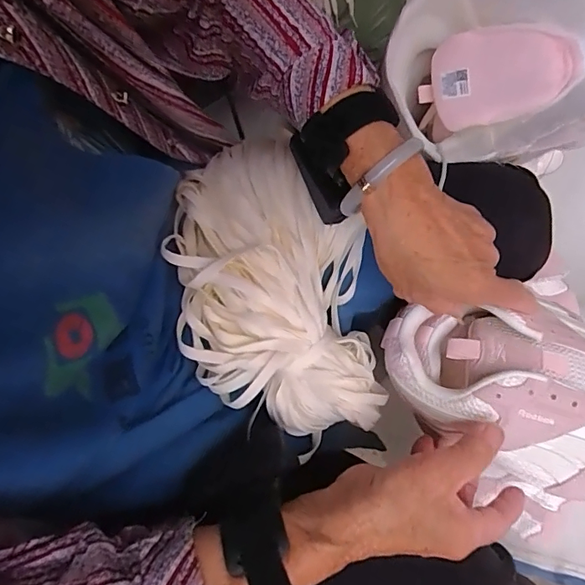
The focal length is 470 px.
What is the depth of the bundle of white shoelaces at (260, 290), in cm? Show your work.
Opposite edges: (284, 142), (286, 431)
Real span ≈ 22.2 cm
Span in the image = √((286 - 284)² + (431 - 142)²) = 289 px
Distance from the camera = focal length · real span / span in the image = 470 · 22.2 / 289 = 36.1 cm
